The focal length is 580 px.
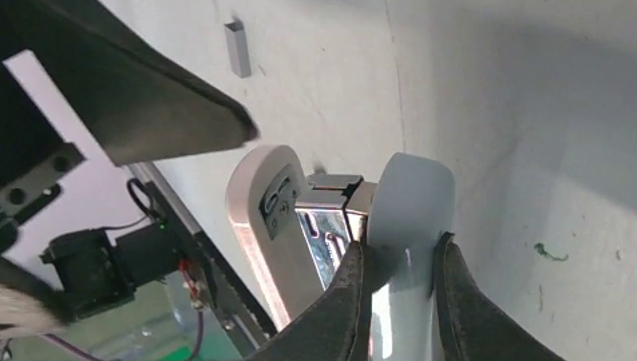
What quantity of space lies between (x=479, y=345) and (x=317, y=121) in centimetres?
19.5

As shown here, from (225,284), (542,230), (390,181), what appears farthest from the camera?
(225,284)

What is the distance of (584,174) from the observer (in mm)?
136

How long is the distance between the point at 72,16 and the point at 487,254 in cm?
15.4

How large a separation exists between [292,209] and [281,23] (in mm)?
128

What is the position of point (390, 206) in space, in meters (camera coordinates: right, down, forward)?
(0.017, 0.006, 0.133)

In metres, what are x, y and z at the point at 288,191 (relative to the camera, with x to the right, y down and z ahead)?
(-0.007, 0.003, 0.156)

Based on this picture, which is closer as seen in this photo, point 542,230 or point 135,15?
point 542,230

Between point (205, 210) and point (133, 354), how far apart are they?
649 mm

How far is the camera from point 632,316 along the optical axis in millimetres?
137

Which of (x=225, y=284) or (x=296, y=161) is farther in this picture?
(x=225, y=284)

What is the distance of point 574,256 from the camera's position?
14.8cm

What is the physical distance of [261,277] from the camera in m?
0.16

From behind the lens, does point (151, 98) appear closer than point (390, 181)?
No

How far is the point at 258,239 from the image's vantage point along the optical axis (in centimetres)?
15.2

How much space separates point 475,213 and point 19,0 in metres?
0.16

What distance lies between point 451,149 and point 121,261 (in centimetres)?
56.0

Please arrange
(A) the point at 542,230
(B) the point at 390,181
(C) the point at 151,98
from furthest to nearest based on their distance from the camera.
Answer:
(C) the point at 151,98
(A) the point at 542,230
(B) the point at 390,181

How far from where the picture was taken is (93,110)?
0.22 m

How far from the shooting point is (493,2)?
5.65 inches

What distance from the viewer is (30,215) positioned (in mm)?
228

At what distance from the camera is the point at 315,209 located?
14.9 cm

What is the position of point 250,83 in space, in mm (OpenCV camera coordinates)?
(-35, -53, 323)
